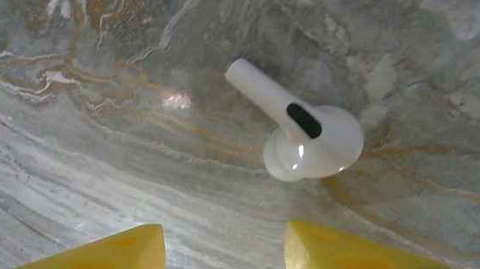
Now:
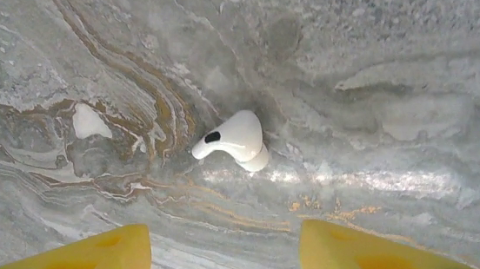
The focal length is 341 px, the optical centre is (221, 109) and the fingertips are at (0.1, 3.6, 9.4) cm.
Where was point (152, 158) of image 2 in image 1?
[81, 29]
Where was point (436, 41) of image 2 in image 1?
out of view
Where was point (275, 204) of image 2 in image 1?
[276, 125]
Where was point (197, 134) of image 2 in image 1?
out of view
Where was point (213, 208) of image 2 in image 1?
[175, 123]
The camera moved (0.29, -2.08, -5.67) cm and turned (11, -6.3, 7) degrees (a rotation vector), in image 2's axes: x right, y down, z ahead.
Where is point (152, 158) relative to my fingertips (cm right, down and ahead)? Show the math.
Same point in image 1: (81, 29)
Lens distortion: small
Corrected for the turn = (81, 29) rotated by (-11, 6.3, -7) degrees = (121, 112)
Disparity in y = 112 − 158 = -46 px
Pixels from centre = 112 − 109 = 3 px
Depth = (focal length × move down − pixels from centre × move ahead) / disparity = (341 × (-2.08) − 3 × (-5.67)) / (-46) = (-709.28 − (-17.01)) / (-46) = -692.27 / (-46) = 15.0 cm
Right of the camera = (x − centre x) × depth / focal length = (152 − 221) × 15.0 / 341 = -3.0 cm
Down from the camera = (y − centre y) × depth / focal length = (158 − 109) × 15.0 / 341 = 2.2 cm
From the fingertips = (right, down, depth) − fingertips = (-3.0, 2.2, 15.0) − (0.1, 3.6, 9.4) = (-3.1, -1.4, 5.6) cm
Between the fingers? no
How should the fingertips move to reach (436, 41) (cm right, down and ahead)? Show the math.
Same point in image 1: out of view, so can't triangulate
Estimated depth ≈ 9.6 cm
Right of the camera = (x − centre x) × depth / focal length = (436 − 221) × 9.6 / 341 = 6.1 cm
Down from the camera = (y − centre y) × depth / focal length = (41 − 109) × 9.6 / 341 = -1.9 cm
From the fingertips = (right, down, depth) − fingertips = (6.1, -1.9, 9.6) − (0.1, 3.6, 9.4) = (6.0, -5.5, 0.2) cm
Between the fingers? no
